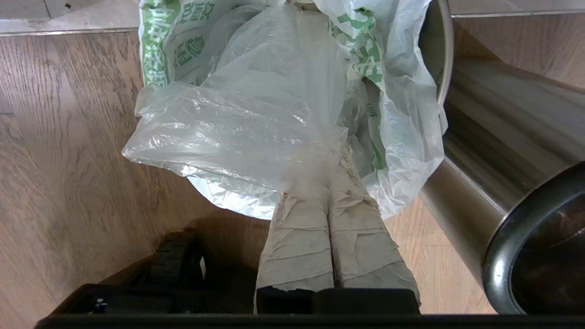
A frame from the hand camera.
<question>The green printing at <152, 50> is how far from the camera? Answer in a sentence.</question>
<answer>The depth of the green printing at <152, 50> is 8 inches.</answer>
<question>Would point <486, 55> be more than 10 inches from the camera in this shot? Yes or no?</question>
<answer>Yes.</answer>
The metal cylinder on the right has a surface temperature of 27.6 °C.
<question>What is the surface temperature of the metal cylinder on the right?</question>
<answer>27.6 °C</answer>
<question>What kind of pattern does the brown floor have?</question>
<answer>The brown floor has a wood-grain pattern.</answer>
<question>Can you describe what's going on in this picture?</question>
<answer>A gripper with two beige, wrapped fingers is at a clear, crumpled plastic bag over a lined container. The liner is whitish plastic with green printing, and a shiny metal cylinder lies or stands to the right. The floor around them looks like brown wood.</answer>
<question>How far are point <520, 217> and the green printing at <152, 50> from each other? Answer in a sentence.</question>
<answer>Measured in 3D, the distance from point <520, 217> to the green printing at <152, 50> is 12 inches.</answer>
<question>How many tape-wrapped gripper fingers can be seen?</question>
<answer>There are two tape-wrapped gripper fingers.</answer>
